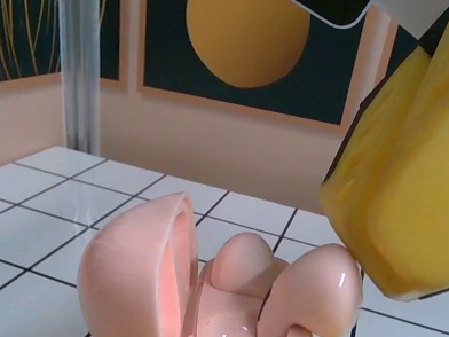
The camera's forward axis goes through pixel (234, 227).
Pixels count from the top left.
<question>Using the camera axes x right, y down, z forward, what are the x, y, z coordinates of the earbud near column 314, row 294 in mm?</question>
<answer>[13, 11, 76]</answer>
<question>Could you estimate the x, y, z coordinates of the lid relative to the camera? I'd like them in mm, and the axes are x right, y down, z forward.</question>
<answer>[-15, 6, 70]</answer>
